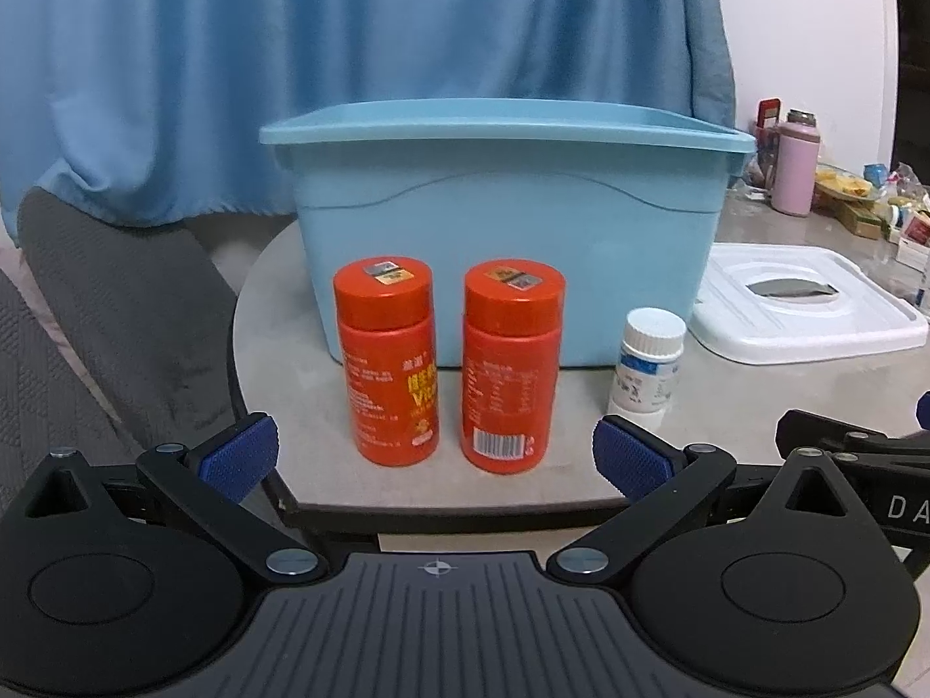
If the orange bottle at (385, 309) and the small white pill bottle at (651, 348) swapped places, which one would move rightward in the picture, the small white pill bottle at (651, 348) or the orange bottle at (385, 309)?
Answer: the orange bottle
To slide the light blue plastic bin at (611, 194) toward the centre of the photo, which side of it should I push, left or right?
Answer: right
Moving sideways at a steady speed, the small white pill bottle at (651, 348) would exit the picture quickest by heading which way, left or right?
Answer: right
